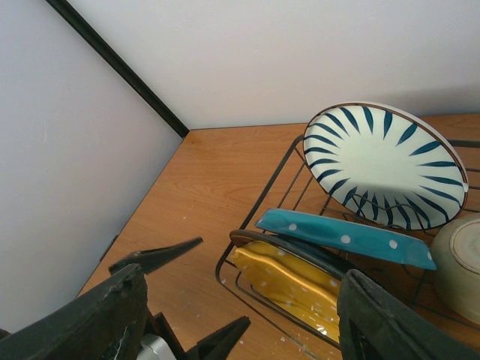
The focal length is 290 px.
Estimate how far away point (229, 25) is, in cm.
54.2
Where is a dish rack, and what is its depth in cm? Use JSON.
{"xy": [407, 283], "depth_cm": 35.9}
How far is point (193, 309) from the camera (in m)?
0.516
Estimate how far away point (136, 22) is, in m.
0.661
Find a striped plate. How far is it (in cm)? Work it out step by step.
Location: (372, 151)
Endpoints: (307, 128), (465, 202)
Span in pixels = sqrt((465 - 307)^2 + (202 - 128)^2) = 174 px
Real span: about 19.5 cm
Distance = focal length * real span / span in pixels = 290 * 19.5 / 174 = 32.5 cm
